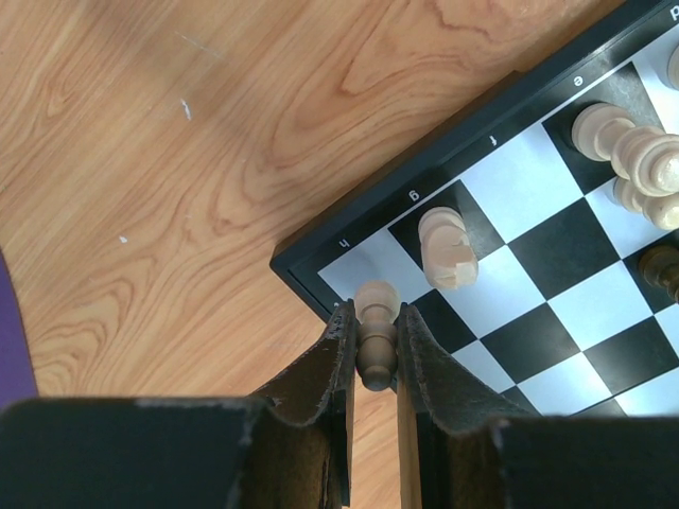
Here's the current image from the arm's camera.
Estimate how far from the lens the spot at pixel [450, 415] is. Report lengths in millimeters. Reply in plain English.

Looking through the camera, the spot at pixel [450, 415] is about 66 mm away.

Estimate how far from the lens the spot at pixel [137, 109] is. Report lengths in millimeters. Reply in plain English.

Looking through the camera, the spot at pixel [137, 109] is about 174 mm away.

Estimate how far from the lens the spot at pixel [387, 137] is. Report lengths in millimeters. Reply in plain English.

Looking through the camera, the spot at pixel [387, 137] is about 168 mm away.

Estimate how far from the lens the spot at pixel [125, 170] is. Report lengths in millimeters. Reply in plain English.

Looking through the camera, the spot at pixel [125, 170] is about 185 mm away.

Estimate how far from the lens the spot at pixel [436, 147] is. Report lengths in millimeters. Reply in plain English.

Looking through the camera, the spot at pixel [436, 147] is about 153 mm away.

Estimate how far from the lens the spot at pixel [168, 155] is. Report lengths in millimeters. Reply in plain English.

Looking through the camera, the spot at pixel [168, 155] is about 181 mm away.

